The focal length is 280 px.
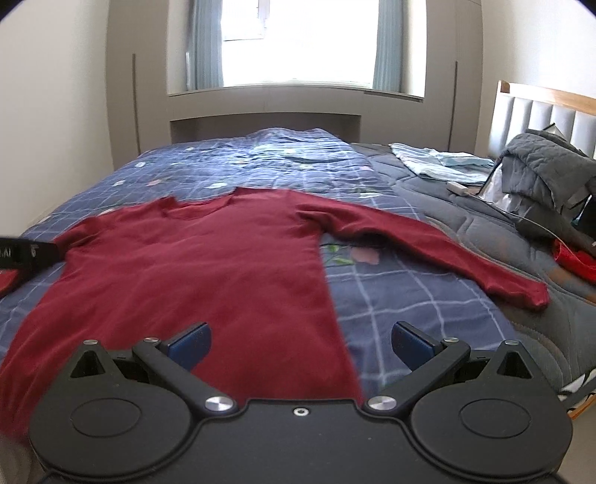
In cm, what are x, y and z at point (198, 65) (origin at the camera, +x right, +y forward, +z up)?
(-86.3, 181.3, 159.7)

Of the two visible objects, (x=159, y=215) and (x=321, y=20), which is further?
(x=321, y=20)

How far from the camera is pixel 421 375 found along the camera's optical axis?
2.62 inches

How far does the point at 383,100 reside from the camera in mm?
1695

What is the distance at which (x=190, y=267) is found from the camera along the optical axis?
1.036ft

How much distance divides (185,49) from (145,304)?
2.408 m

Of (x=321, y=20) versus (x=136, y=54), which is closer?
(x=136, y=54)

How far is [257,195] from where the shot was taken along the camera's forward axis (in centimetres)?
53.4

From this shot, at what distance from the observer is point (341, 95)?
1.677 meters

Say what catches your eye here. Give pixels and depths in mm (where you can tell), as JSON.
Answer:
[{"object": "padded headboard", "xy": [540, 112]}, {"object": "folded pale blue garment", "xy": [443, 162], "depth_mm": 1039}, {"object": "crumpled grey quilted jacket", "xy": [544, 168]}]

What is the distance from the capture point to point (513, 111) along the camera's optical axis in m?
1.100

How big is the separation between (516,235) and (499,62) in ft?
6.096

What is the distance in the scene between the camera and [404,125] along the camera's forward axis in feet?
5.876

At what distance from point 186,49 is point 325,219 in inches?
91.58

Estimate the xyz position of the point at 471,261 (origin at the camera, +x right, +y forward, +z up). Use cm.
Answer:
(25.9, 37.1, -0.8)

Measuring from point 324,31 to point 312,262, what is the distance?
252.1cm

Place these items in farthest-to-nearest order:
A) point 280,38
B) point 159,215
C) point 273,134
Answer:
1. point 280,38
2. point 273,134
3. point 159,215

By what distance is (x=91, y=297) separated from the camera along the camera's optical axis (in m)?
0.269
